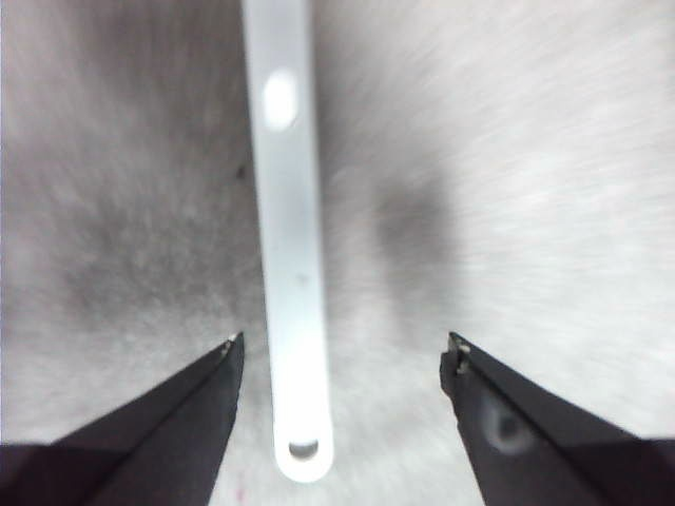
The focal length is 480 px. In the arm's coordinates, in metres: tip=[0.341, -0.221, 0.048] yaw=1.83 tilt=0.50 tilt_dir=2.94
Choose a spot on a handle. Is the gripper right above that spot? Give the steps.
Handle: pixel (290, 265)
Where the gripper would land: (326, 341)
Offset right in the picture ≈ -0.012 m
Offset up in the picture ≈ 0.025 m
Picture right, in the arm's axes = (cos(yaw), sin(yaw)) = (cos(1.83), sin(1.83)) = (-0.256, 0.967)
Picture up, in the arm's axes = (-sin(yaw), cos(yaw)) = (-0.967, -0.256)
Move = offset right * picture right + offset up * picture up = -0.012 * (-0.256, 0.967) + 0.025 * (-0.967, -0.256) = (-0.021, -0.018) m
Target = tip + move = (0.341, -0.221) + (-0.021, -0.018) = (0.320, -0.239) m
Distance to move = sqrt((-0.021)^2 + (-0.018)^2) = 0.028 m
Lined up (within 0.02 m)? 0.028 >= 0.02, so no
